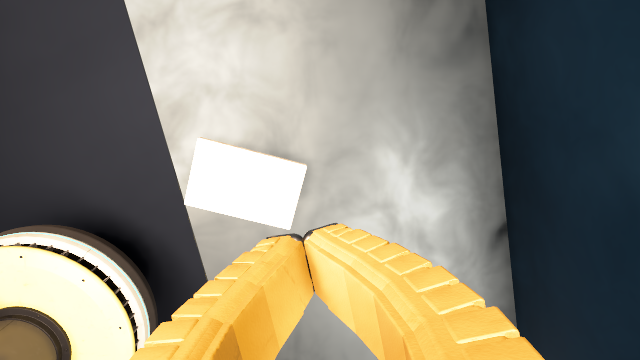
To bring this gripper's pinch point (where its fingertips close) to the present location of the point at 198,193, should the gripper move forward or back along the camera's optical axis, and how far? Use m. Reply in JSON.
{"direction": "forward", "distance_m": 0.206}

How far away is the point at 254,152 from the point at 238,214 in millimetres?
66

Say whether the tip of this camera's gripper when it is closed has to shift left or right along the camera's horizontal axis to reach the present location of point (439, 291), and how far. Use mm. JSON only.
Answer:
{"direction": "right", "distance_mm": 35}

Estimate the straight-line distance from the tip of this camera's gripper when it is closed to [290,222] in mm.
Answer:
218

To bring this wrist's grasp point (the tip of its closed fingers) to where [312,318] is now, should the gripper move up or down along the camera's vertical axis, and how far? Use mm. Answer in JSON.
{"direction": "down", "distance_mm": 120}

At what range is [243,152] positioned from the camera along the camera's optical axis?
363 millimetres

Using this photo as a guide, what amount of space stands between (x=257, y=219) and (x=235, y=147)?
0.250 feet

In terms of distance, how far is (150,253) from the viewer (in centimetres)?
104.2

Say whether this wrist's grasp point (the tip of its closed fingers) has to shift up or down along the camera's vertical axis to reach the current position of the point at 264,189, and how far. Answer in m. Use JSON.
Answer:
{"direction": "up", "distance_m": 0.026}

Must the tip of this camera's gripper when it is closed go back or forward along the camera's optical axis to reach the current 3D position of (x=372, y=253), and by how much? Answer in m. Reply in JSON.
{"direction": "back", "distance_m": 0.041}

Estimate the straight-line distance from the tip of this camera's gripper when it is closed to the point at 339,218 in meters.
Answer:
0.230

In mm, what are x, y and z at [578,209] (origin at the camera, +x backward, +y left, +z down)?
(-282, -196, 22)

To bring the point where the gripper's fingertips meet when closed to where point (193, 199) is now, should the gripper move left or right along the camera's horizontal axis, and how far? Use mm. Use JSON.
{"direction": "left", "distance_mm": 121}

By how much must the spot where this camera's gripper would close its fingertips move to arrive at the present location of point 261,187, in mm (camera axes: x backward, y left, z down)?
(-207, 54, -28)

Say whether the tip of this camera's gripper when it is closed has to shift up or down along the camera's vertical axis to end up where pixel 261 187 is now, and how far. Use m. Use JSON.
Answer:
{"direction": "up", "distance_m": 0.028}

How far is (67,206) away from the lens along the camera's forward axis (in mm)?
1003

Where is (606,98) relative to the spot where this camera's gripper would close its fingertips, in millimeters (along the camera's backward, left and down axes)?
(-70, -186, -87)

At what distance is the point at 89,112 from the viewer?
3.128 ft

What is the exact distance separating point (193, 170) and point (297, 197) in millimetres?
106

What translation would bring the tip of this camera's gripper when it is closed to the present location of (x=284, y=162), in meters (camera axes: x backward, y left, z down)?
(-0.203, 0.030, -0.053)
